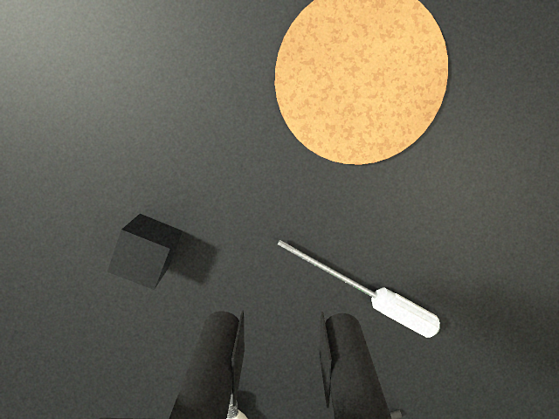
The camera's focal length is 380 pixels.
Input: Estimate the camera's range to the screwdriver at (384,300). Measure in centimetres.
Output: The screwdriver at (384,300) lies at roughly 24.4 cm from the camera.
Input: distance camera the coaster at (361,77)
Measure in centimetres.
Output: The range from the camera to the coaster at (361,77) is 21.4 cm.
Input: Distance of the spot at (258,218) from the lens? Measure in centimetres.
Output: The spot at (258,218) sits 24.5 cm from the camera.
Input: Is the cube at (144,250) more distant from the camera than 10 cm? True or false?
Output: true
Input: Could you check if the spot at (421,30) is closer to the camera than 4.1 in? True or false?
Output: false
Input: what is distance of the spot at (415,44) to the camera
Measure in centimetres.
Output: The spot at (415,44) lies at roughly 20.9 cm from the camera.
